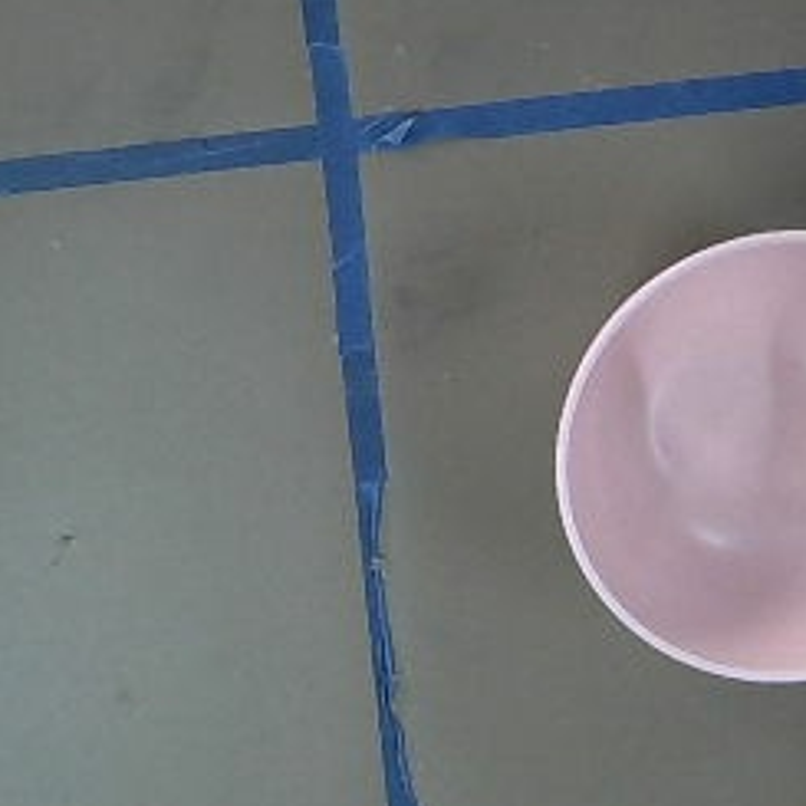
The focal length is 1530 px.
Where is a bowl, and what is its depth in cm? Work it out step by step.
Position in the image: (787, 429)
Opposite edges: (789, 231), (789, 679)
Size in the image = 679 - 231 = 448 px
Real size: about 11.8 cm
Distance = focal length * real size / size in the image = 1530 * 11.8 / 448 = 40.3 cm
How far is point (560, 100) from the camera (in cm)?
42.7
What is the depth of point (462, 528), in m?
0.451
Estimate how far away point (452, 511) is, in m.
0.450
